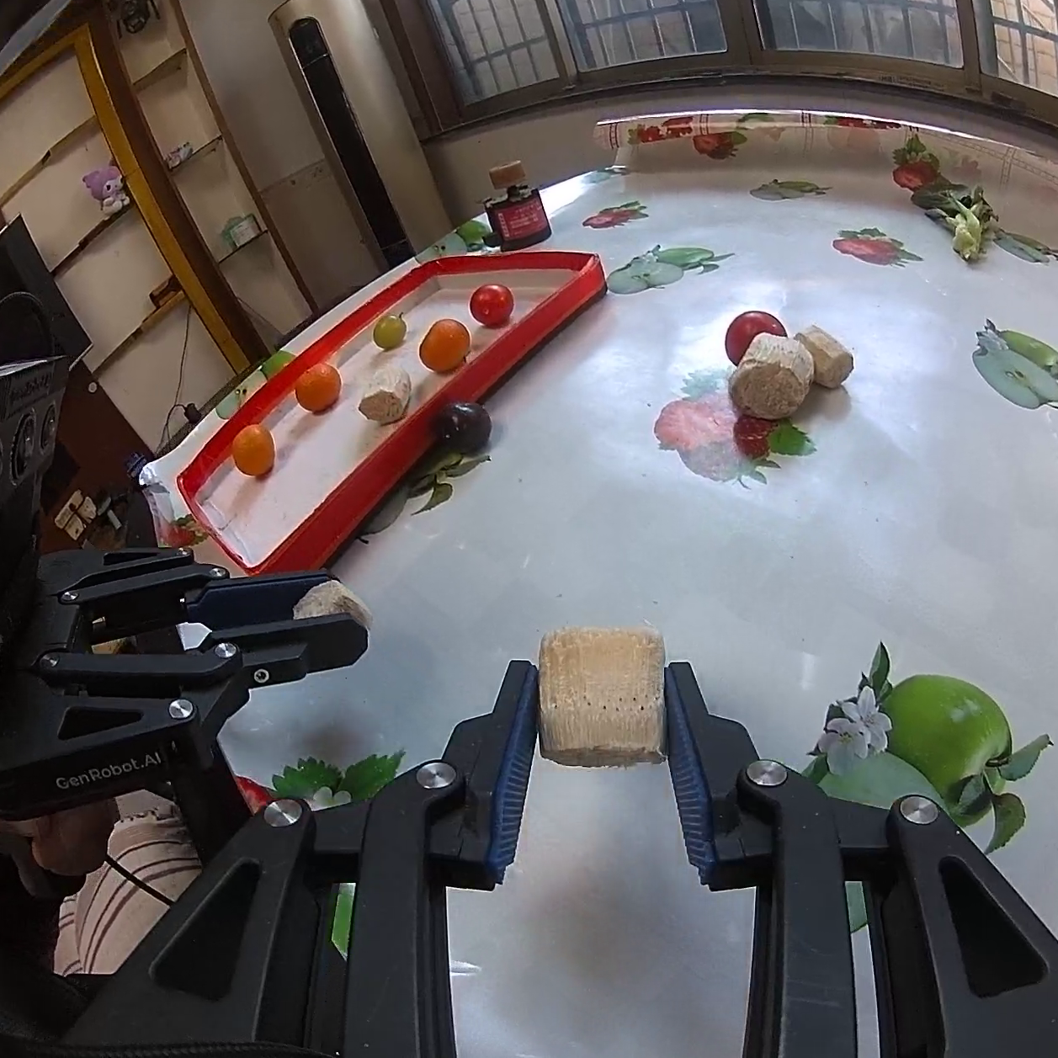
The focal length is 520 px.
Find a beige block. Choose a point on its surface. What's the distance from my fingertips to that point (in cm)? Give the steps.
Where the fingertips would meet: pixel (599, 686), depth ≈ 12.9 cm
Beige block: pixel (600, 694), depth ≈ 10.8 cm
Ahead = object depth − fingertip depth = 10.8 − 12.9 = -2.1 cm
Right of the fingertips ≈ 0.0 cm
Down from the fingertips ≈ -0.4 cm
Straight-line distance = √(ahead² + right² + down²) = √((-2.1)² + 0.0² + (-0.4)²) = 2.1 cm
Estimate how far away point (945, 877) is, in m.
0.051
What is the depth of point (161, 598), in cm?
13.8
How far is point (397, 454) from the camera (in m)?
0.241
